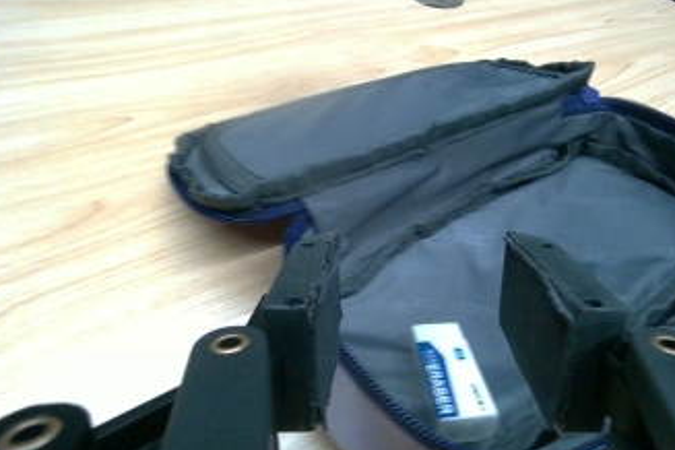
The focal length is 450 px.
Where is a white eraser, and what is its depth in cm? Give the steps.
Pixel: (467, 415)
Edges: (438, 324), (472, 439)
Apparent span = √((472 − 438)² + (439 − 324)²) = 120 px
Real span ≈ 3.6 cm
Distance from the camera = focal length × real span / apparent span = 450 × 3.6 / 120 = 13.5 cm
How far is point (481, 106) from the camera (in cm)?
20.5
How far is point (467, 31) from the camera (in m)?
0.36
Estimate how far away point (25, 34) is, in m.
0.29
